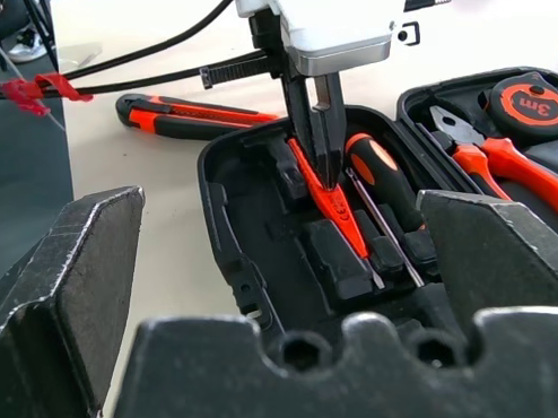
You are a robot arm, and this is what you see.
**Question:** Looking at this photo, is the round tape measure at (530, 106) or the spot at (228, 305) farther from where the picture was taken?
**Answer:** The round tape measure at (530, 106).

**Question:** Looking at this photo, is the long black-and-orange utility knife at (197, 113) or the spot at (169, 415) farther from where the picture was taken?
**Answer:** The long black-and-orange utility knife at (197, 113).

**Question:** Looking at this photo, is the spot at (528, 57) or the spot at (267, 241) farther from where the picture was taken?
**Answer:** The spot at (528, 57).

